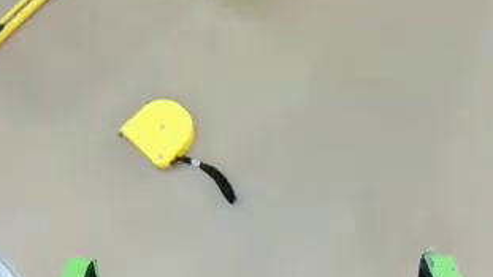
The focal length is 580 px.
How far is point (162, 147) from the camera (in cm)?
52.6
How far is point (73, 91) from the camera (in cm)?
58.2
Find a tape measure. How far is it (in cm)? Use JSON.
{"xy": [160, 133], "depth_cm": 53.2}
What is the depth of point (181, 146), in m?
0.529
